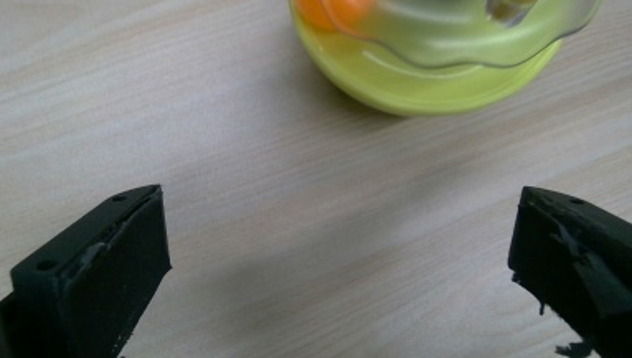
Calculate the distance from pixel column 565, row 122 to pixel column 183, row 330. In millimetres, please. Roughly 171 millimetres.
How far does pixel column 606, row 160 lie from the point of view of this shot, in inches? It's roughly 5.9 inches from the lens.
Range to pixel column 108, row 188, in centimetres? Maybe 12.9 centimetres.
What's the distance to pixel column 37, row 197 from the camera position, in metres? Roughly 0.126 metres.
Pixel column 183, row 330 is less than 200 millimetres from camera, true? yep
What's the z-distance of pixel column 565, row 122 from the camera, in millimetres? Around 152 millimetres.
